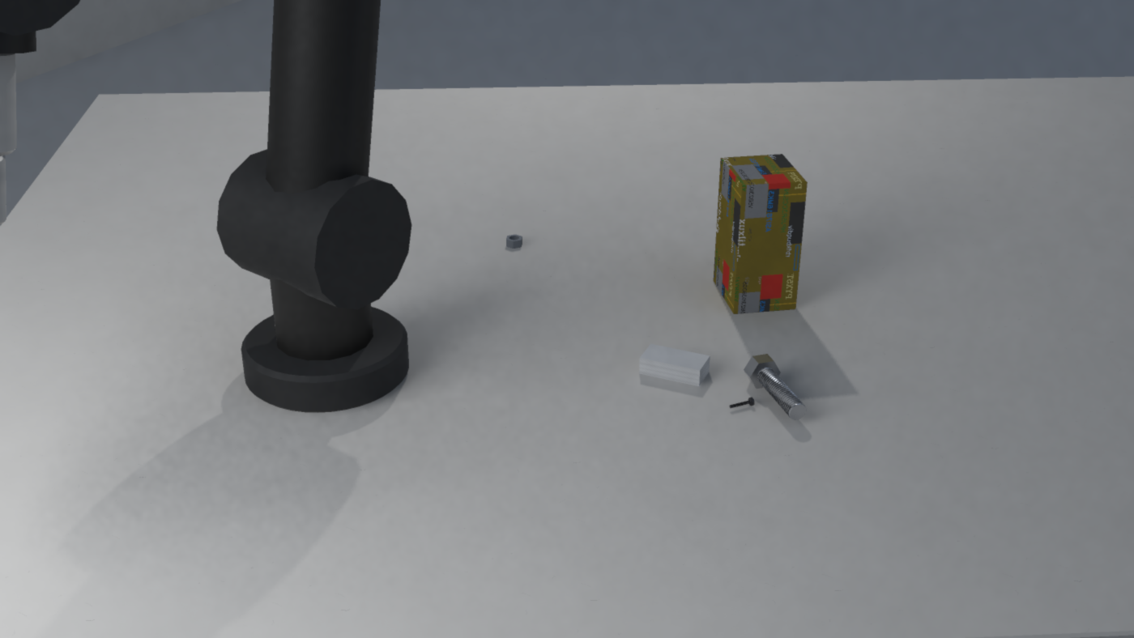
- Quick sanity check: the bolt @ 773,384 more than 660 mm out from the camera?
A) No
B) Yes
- B)
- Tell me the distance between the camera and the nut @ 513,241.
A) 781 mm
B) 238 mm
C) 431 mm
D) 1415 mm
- D)
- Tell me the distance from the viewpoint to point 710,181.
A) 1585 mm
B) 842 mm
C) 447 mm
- A)
